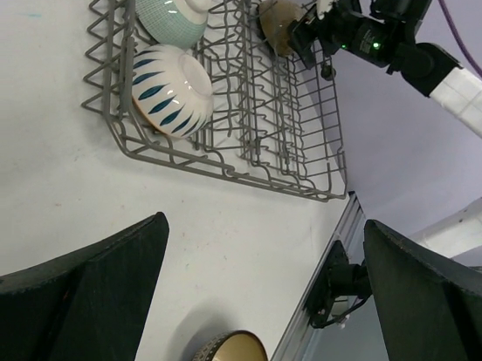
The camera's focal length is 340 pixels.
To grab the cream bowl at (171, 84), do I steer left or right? left
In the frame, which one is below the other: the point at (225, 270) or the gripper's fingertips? The point at (225, 270).
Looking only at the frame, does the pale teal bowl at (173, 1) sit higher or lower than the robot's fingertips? Higher.
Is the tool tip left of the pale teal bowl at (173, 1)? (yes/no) no
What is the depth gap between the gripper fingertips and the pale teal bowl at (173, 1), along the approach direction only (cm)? Approx. 34.1 cm.
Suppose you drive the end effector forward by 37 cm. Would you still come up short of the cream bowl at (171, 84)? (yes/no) no
